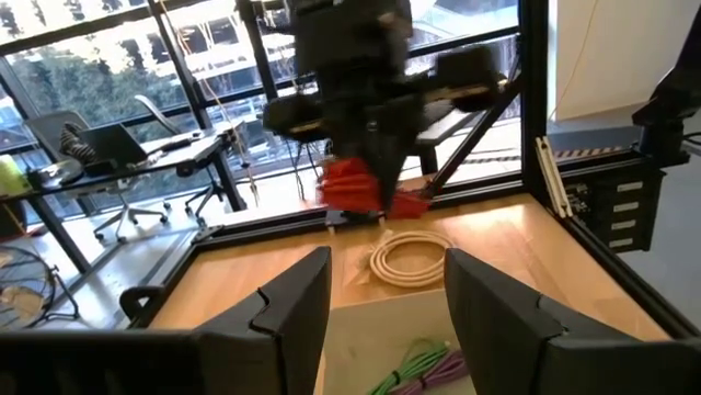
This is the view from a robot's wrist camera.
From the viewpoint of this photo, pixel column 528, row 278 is 0.517 metres away.
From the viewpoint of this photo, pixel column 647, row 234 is 0.729 metres away.
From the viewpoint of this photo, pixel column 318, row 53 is 0.240 metres away.
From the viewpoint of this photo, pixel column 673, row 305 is 0.418 metres away.
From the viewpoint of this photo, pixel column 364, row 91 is 0.250 metres away.
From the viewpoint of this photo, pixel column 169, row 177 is 3.482 metres away.
